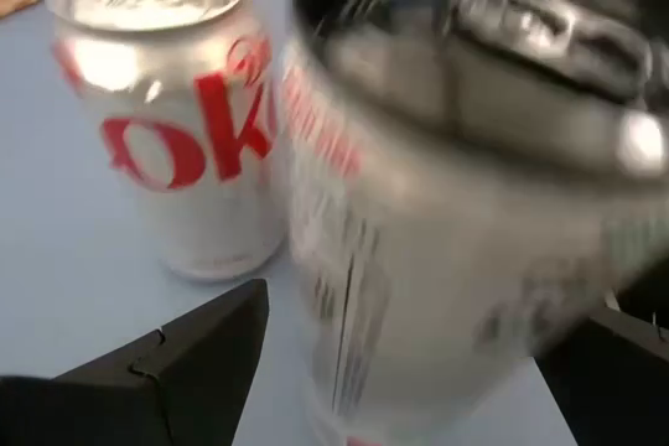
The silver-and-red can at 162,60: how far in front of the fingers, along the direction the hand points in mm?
~24 mm
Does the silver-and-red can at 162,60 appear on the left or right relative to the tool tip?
Left
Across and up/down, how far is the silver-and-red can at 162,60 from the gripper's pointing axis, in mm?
Left 64 mm, up 61 mm
